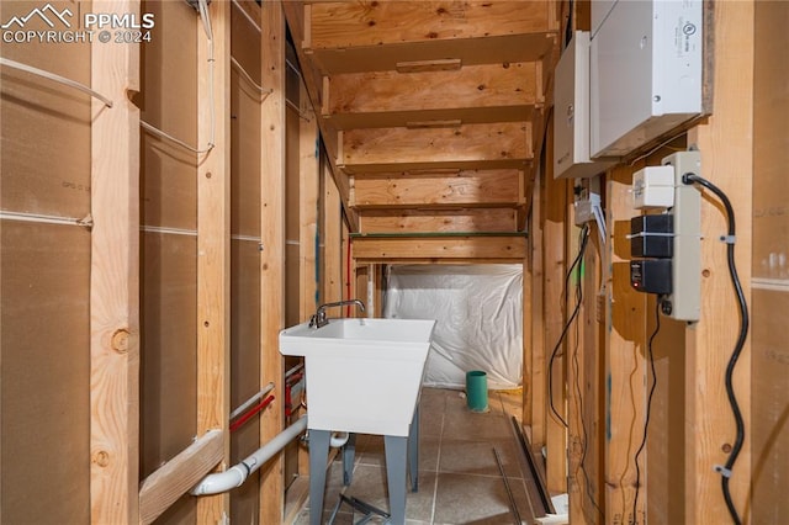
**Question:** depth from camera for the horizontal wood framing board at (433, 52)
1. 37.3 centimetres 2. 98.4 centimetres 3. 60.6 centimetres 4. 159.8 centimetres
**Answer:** 4

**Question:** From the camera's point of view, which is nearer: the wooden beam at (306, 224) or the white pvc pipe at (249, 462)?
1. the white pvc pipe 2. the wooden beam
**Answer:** 1

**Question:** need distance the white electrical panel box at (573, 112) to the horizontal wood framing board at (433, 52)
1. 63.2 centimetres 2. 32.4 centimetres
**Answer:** 1

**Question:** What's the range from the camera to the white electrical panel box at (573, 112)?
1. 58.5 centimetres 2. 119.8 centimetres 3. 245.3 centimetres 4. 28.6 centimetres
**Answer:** 2

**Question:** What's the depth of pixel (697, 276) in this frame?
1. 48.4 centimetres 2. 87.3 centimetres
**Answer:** 2

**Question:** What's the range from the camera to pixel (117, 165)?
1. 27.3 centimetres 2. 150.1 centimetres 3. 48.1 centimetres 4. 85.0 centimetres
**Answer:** 4

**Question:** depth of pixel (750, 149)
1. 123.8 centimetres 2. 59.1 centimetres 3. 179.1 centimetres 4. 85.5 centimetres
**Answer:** 4

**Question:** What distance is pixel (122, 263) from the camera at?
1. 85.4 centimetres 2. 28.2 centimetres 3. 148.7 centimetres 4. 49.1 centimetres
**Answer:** 1

